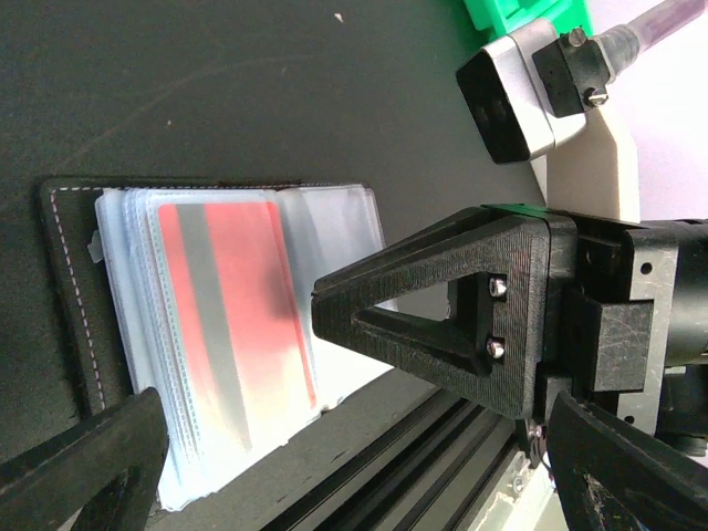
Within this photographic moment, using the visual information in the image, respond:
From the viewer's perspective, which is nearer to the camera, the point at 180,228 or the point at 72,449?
the point at 72,449

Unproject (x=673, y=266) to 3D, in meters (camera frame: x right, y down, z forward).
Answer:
(0.084, -0.001, 0.113)

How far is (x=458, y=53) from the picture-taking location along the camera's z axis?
0.37m

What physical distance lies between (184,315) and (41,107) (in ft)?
0.23

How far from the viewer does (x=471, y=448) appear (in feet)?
1.00

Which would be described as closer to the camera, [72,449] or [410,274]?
[72,449]

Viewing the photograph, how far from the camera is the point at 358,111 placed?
24.3 cm

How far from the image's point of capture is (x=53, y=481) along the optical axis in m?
0.06

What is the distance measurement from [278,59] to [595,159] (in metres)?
0.14

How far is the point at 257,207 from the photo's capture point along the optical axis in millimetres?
164

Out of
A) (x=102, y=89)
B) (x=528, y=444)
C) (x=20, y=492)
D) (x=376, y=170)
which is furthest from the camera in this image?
(x=528, y=444)

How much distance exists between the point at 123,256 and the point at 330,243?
9.2cm

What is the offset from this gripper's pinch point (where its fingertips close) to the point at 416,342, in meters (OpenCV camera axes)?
(0.021, -0.006, 0.061)

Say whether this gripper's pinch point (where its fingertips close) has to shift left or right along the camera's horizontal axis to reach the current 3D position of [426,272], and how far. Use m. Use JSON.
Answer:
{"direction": "right", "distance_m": 0.023}

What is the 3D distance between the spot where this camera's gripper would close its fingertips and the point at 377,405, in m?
0.14

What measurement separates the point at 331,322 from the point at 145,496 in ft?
0.27

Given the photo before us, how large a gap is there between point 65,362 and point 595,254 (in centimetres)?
15.4

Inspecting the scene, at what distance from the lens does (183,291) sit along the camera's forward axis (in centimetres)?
13.4

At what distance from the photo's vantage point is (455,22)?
0.37 metres

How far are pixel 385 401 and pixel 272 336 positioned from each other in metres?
0.10

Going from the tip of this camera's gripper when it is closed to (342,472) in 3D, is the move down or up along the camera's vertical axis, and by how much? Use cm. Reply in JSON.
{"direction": "down", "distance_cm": 6.8}

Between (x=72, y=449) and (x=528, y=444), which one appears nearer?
(x=72, y=449)

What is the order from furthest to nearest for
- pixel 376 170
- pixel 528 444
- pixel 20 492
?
pixel 528 444, pixel 376 170, pixel 20 492

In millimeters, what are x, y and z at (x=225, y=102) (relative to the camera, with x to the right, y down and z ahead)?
(-51, -66, 170)

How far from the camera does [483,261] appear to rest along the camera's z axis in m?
0.14

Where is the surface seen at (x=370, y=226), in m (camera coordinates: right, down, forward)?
(0.007, -0.021, 0.221)

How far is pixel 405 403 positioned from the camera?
0.807 feet
